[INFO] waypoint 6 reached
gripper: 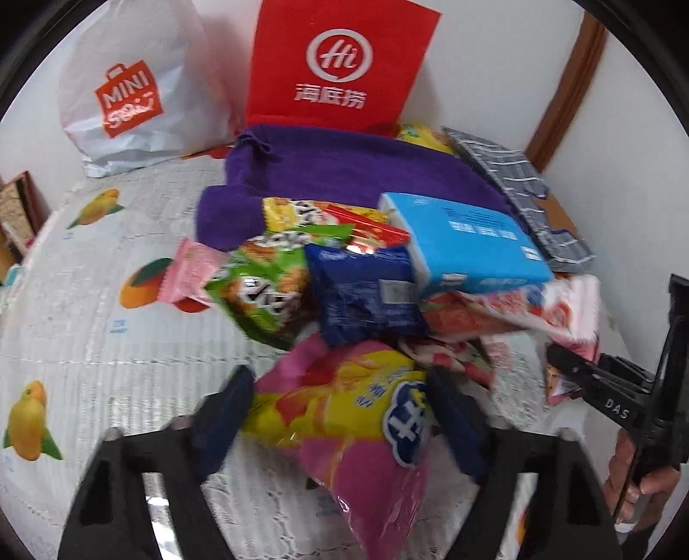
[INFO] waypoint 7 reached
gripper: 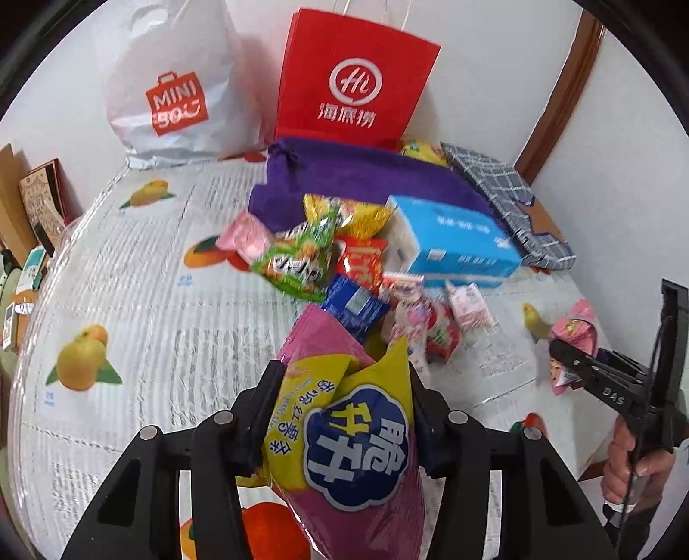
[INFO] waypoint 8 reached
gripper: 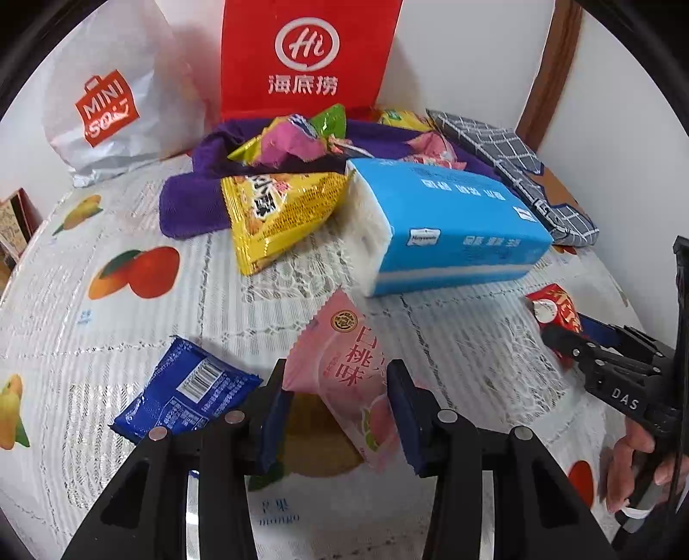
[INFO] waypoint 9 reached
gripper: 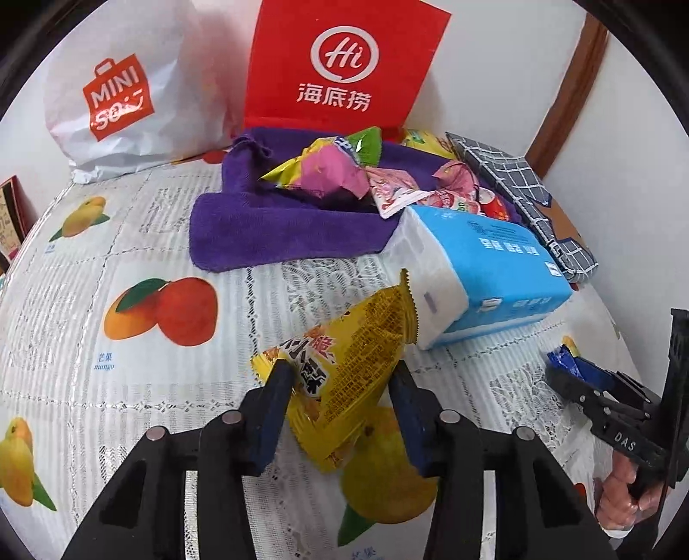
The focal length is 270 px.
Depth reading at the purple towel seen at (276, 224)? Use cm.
16.1 cm
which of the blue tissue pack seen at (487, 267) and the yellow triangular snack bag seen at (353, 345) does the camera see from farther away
The blue tissue pack
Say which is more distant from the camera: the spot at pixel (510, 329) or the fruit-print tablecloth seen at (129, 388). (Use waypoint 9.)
The spot at pixel (510, 329)
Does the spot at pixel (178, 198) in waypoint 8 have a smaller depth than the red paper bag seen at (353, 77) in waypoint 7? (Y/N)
Y
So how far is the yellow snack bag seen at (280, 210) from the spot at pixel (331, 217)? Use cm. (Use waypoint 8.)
6.7 cm
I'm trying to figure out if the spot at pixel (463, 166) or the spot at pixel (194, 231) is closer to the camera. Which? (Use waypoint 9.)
The spot at pixel (194, 231)
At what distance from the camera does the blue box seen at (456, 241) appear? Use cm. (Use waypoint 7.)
23.4 cm
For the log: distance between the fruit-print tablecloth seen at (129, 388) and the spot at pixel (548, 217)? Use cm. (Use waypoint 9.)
63.2 cm
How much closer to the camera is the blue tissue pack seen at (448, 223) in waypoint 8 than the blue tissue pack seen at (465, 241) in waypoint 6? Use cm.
3.7 cm
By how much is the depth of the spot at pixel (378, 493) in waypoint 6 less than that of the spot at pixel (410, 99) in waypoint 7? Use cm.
27.4 cm
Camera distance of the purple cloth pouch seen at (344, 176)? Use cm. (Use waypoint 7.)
37.8 cm
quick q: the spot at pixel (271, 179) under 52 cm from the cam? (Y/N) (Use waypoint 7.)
Y
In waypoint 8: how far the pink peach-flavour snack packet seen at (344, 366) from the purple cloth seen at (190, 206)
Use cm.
15.9 cm
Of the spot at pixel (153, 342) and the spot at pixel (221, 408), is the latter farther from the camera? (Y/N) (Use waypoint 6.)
N
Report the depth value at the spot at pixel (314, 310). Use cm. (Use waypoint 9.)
16.5 cm
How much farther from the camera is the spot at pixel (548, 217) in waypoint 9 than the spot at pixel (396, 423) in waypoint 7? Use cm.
30.6 cm
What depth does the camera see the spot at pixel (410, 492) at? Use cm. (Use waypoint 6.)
7.6 cm
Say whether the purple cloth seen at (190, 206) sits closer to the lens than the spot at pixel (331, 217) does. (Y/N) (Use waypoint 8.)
Y
